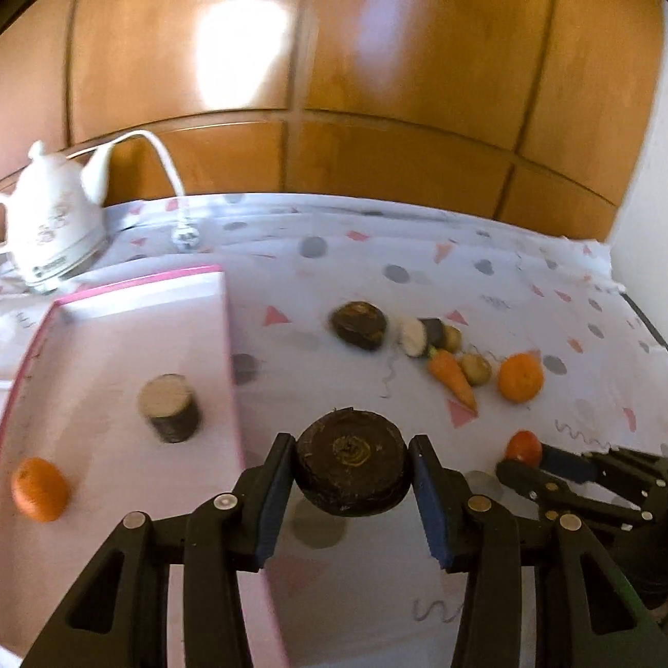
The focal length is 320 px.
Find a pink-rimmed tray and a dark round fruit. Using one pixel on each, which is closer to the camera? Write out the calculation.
Pink-rimmed tray: pixel (100, 341), depth ≈ 20.9 cm
Dark round fruit: pixel (352, 462), depth ≈ 10.4 cm
Depths: 10.4 < 20.9
Closer: dark round fruit
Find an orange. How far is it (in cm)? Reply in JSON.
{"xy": [520, 372], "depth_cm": 22.6}
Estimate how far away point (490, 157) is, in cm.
42.4
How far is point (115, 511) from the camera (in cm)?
12.6
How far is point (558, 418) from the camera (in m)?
0.232
